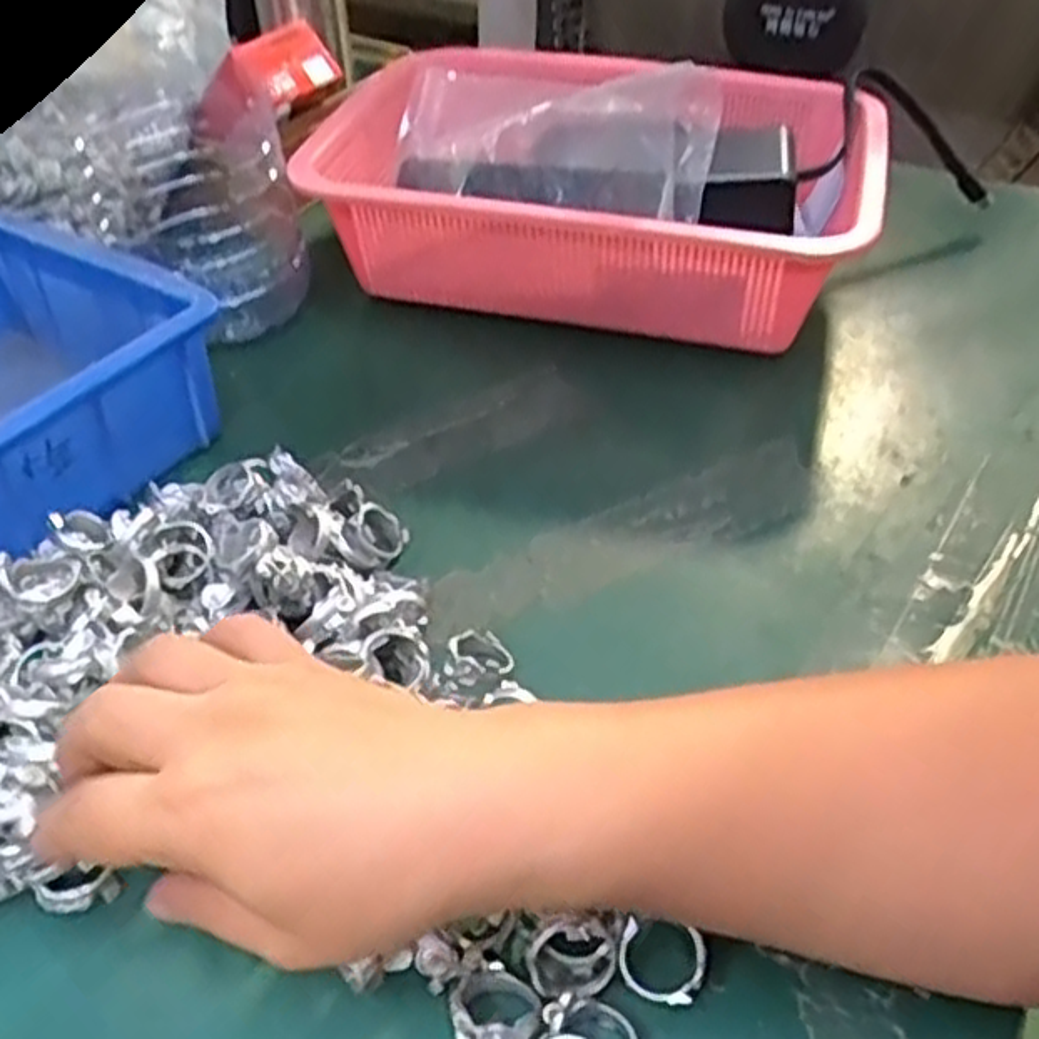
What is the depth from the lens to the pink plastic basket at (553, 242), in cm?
58.5
